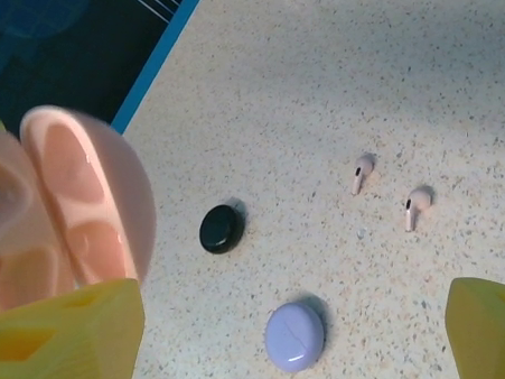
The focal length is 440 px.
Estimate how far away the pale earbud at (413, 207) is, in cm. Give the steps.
True span: about 2.6 cm
Edge pixels: (405, 220), (426, 191)
Span in the image = sqrt((426 - 405)^2 + (220 - 191)^2) = 36 px
Depth = focal length * true span / span in the image = 440 * 2.6 / 36 = 31.8 cm
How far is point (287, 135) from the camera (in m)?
0.452
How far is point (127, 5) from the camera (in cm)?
71.8
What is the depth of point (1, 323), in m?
0.071
